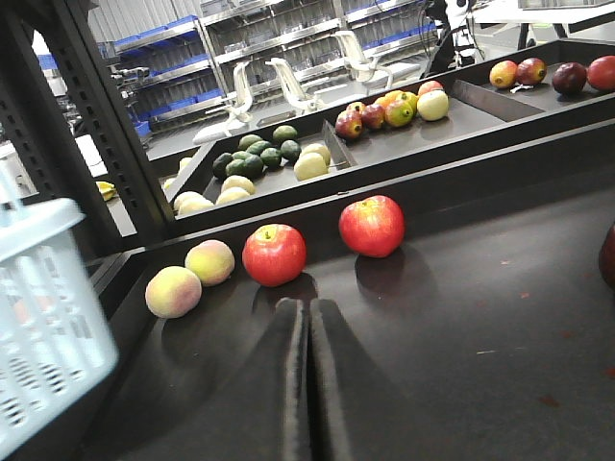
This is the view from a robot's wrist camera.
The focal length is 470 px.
The red apple at <372, 226> measures 9.4 centimeters across.
Of the red apple at <372, 226> and the basket at <56, 341>, the one sitting further away is the red apple.
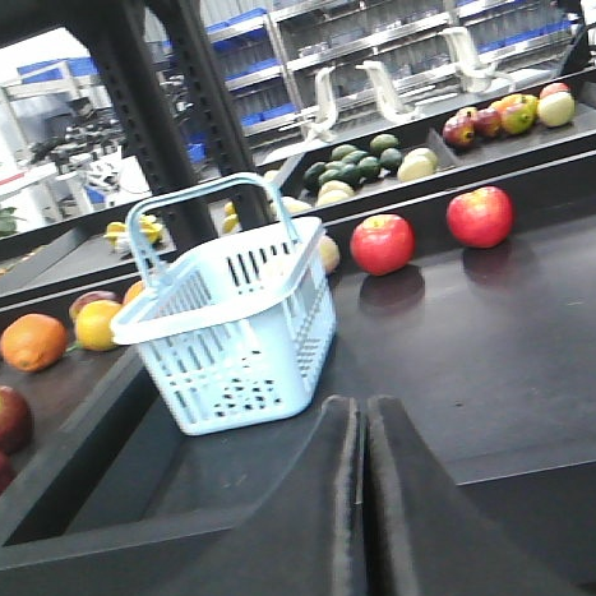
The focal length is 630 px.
Of the red apple at <382, 243> and the basket at <229, 324>, the one sitting further away is the red apple.
